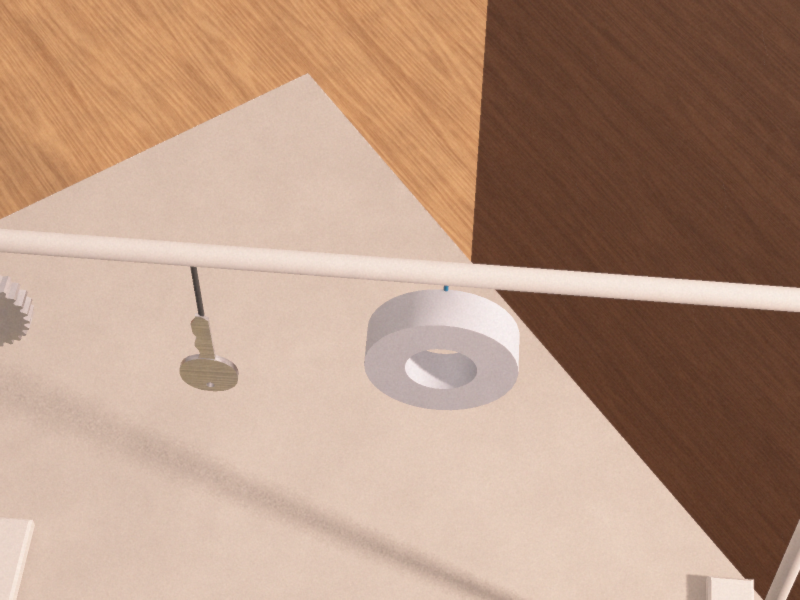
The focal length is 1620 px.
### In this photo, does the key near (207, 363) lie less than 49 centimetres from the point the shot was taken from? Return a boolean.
False

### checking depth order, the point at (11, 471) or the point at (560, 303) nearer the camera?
The point at (11, 471)

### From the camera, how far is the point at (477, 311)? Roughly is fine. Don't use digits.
Seventy centimetres

